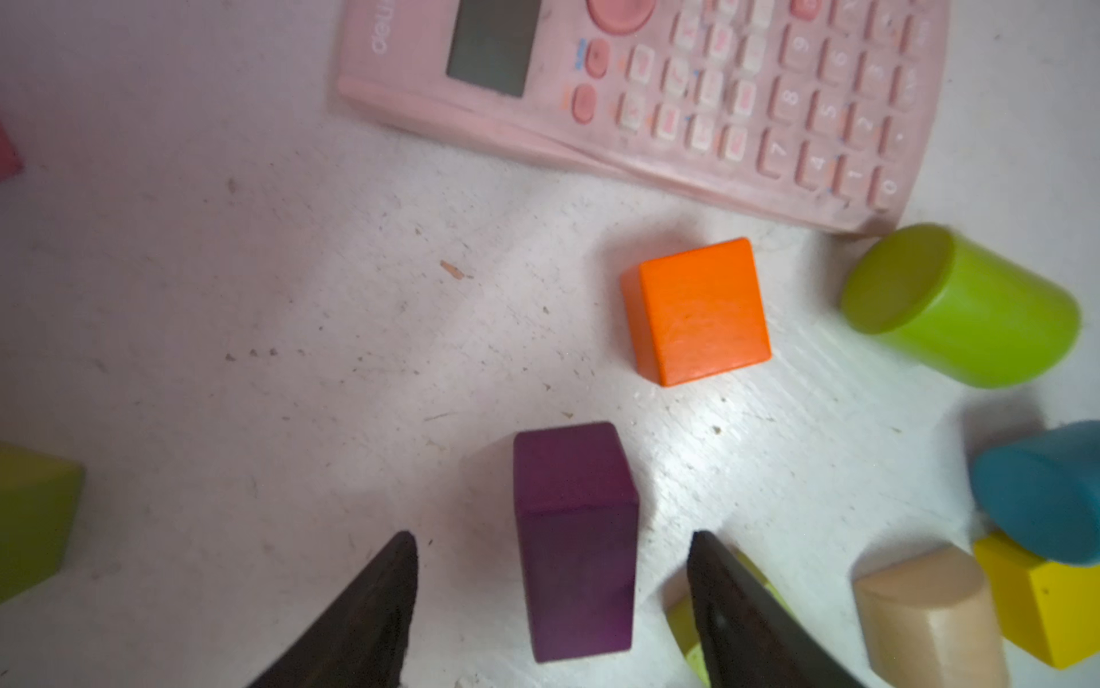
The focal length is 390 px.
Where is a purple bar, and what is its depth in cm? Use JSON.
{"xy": [574, 485], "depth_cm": 9.2}
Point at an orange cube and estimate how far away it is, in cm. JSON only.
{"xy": [693, 294], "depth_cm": 9.1}
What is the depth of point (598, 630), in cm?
10.3
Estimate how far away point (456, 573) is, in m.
0.11
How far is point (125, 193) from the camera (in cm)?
9.9
